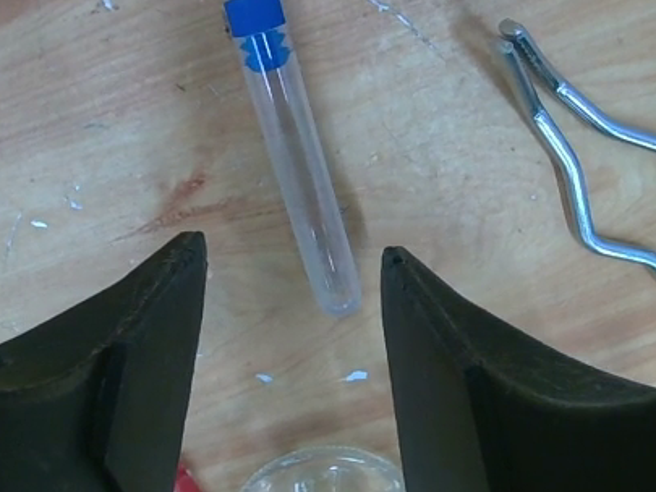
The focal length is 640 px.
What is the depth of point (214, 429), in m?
0.183
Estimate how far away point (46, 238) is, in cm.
16.4
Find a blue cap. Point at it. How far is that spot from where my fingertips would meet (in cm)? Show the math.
Where the fingertips would meet: pixel (290, 256), depth ≈ 14.9 cm
Blue cap: pixel (253, 13), depth ≈ 14.0 cm
Ahead = object depth - fingertip depth = 14.0 - 14.9 = -0.9 cm
Right of the fingertips ≈ -0.8 cm
Down from the fingertips ≈ -5.5 cm
Total distance = sqrt(ahead^2 + right^2 + down^2) = sqrt((-0.9)^2 + (-0.8)^2 + (-5.5)^2) = 5.6 cm
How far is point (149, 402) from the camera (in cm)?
9.7
